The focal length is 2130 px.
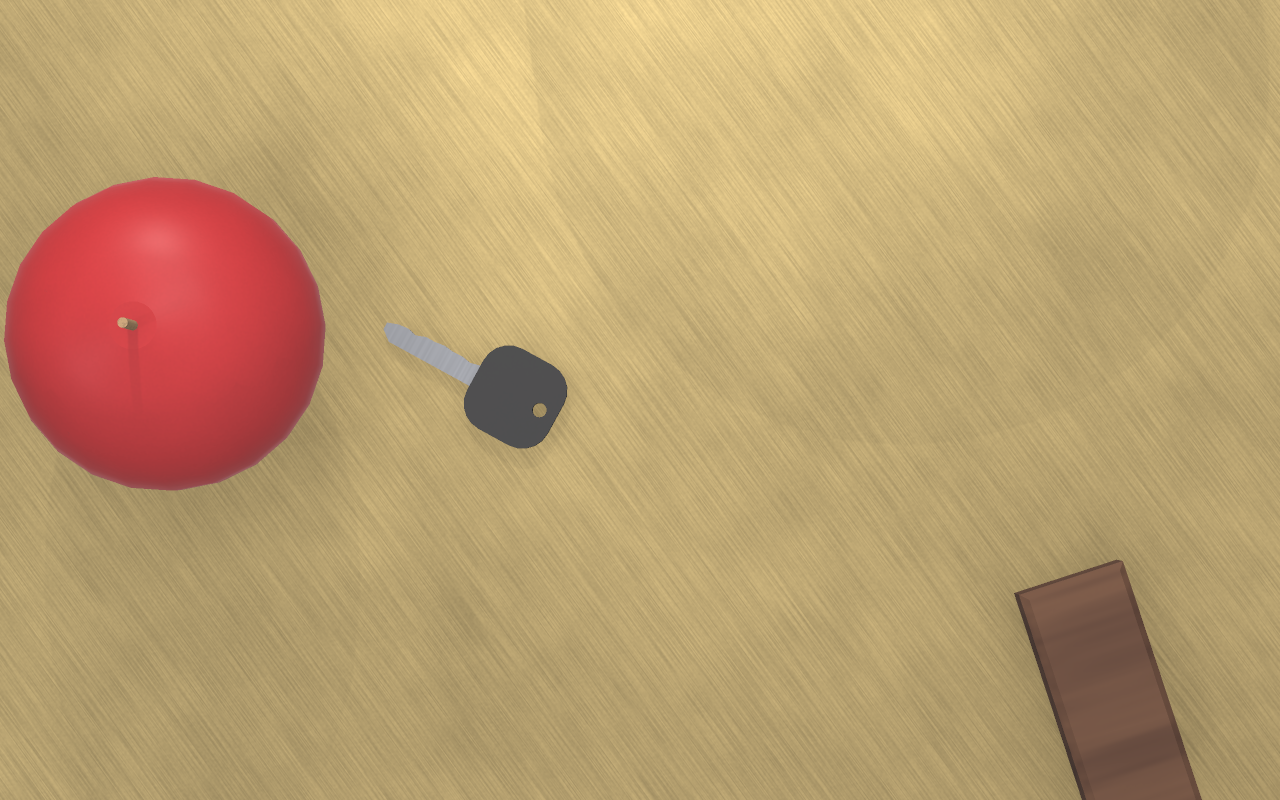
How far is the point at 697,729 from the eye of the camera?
59.2cm

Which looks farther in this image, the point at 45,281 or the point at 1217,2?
the point at 1217,2

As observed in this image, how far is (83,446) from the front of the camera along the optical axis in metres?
0.534

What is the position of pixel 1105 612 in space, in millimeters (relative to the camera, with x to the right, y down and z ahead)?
(127, 58, 581)

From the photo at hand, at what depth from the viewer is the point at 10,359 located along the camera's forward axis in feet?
1.774

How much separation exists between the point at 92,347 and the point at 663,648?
0.583 feet

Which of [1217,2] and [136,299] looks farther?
[1217,2]

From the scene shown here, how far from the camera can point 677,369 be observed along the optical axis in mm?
595

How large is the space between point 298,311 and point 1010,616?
0.214 m

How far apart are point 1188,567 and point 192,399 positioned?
0.276 m

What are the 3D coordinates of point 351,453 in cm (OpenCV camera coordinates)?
(-8.1, 1.5, 59.5)

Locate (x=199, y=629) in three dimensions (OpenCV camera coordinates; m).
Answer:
(-0.123, 0.064, 0.593)

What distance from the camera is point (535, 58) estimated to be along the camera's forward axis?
59.8 centimetres

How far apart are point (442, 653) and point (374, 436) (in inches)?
2.50

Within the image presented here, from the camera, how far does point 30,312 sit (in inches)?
20.84

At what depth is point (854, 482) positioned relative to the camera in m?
0.594

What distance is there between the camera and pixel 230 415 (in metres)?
0.532

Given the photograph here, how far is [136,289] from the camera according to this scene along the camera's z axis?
521mm

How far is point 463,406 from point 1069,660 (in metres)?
0.181

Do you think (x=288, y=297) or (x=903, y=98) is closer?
(x=288, y=297)

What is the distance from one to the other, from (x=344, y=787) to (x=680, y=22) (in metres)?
0.233
